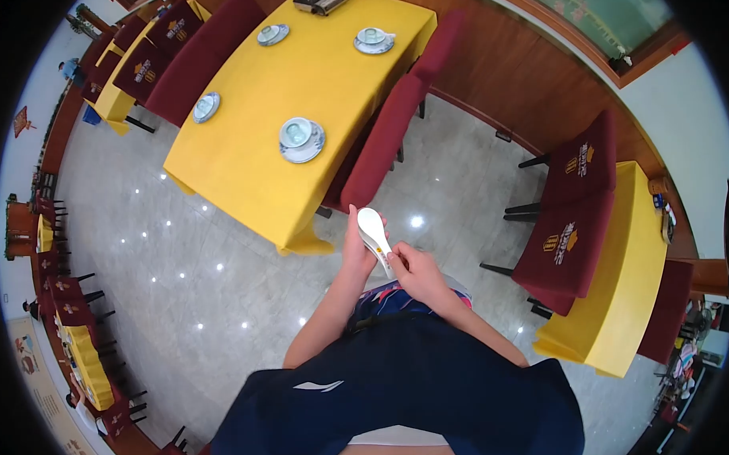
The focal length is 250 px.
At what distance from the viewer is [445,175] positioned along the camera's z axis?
5.032 feet

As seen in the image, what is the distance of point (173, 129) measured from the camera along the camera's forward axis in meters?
1.623

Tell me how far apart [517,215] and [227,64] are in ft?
6.536

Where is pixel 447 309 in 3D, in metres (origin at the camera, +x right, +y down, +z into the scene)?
(0.140, 0.138, 0.380)

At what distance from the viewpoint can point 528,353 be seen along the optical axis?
141.7 centimetres

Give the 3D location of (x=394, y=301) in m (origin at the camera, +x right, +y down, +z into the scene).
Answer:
(0.061, 0.154, 0.489)

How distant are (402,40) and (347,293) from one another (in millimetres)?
1012

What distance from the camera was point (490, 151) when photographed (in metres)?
1.491

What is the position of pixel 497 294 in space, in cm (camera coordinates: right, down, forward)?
(92.6, 46.7, 147.5)

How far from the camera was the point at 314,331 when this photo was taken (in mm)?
414

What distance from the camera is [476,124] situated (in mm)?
1494

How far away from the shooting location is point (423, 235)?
154.5cm

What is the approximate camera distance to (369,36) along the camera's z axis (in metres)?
0.757

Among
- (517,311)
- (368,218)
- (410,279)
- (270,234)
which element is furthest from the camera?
(517,311)

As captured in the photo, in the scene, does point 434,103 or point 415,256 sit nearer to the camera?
point 415,256

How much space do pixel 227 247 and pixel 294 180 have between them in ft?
3.634

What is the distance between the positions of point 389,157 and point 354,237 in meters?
0.253

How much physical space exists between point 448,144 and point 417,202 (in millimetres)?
463

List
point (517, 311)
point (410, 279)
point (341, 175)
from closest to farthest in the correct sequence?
1. point (410, 279)
2. point (341, 175)
3. point (517, 311)

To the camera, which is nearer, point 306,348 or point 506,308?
point 306,348

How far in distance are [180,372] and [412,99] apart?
2.692 metres

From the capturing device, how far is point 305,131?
759 millimetres

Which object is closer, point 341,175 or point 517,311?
point 341,175
